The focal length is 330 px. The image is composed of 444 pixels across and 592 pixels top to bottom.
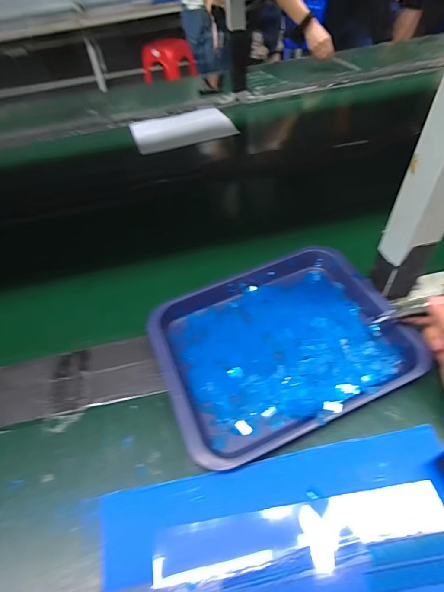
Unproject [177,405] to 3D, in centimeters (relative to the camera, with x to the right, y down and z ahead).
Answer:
(-4.8, 11.7, 36.1)

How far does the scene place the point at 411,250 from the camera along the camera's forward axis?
1.230 ft

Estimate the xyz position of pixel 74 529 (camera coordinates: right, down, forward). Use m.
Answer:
(-0.144, 0.227, 0.332)

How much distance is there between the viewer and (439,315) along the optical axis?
35.7 cm

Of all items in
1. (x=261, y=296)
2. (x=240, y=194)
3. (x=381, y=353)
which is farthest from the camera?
(x=240, y=194)

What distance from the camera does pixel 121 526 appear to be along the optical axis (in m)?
0.306

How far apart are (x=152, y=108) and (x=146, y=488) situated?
105.2 cm

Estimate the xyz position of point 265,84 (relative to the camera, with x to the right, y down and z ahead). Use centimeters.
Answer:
(14.9, -72.6, 111.3)

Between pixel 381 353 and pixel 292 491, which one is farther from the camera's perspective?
pixel 381 353

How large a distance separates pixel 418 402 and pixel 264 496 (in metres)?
0.194

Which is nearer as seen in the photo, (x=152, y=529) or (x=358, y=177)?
(x=152, y=529)

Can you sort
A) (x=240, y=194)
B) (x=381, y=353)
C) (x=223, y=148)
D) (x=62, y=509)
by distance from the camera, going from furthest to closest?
1. (x=240, y=194)
2. (x=223, y=148)
3. (x=381, y=353)
4. (x=62, y=509)

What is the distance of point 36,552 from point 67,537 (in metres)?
0.029

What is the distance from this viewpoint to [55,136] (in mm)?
958

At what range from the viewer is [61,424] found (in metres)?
0.386

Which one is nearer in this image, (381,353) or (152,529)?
(152,529)

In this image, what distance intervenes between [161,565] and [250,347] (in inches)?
8.88

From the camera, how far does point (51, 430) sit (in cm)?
37.8

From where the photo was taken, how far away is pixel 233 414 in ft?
1.229

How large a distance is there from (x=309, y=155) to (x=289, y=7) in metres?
0.506

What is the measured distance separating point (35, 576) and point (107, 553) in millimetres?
81

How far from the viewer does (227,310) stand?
459mm

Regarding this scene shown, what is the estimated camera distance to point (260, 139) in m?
1.315
